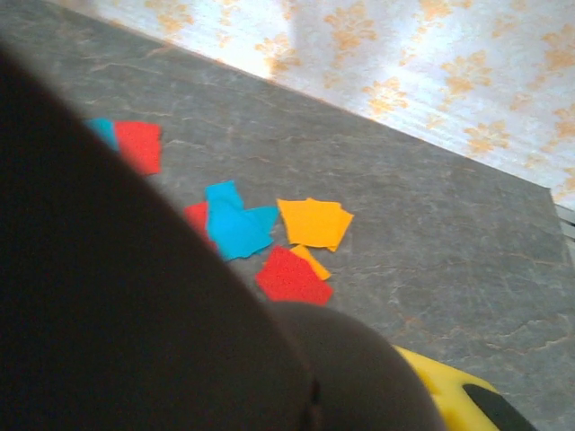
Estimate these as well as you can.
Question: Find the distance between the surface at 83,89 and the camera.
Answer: Approx. 37 centimetres.

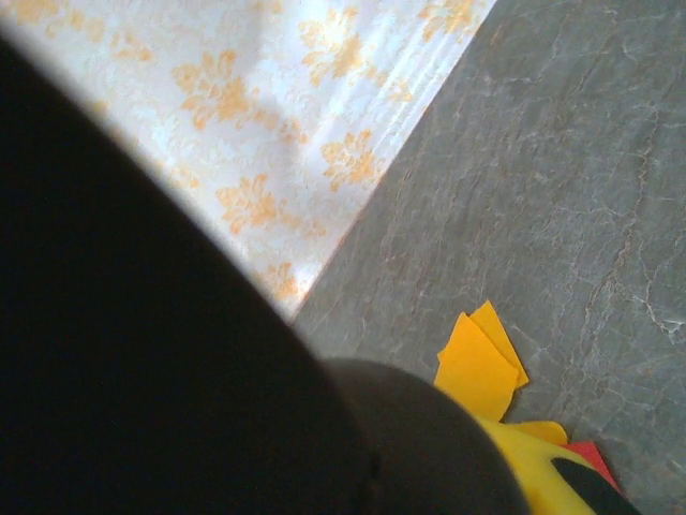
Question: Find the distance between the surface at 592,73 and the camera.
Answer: Approx. 24 centimetres.

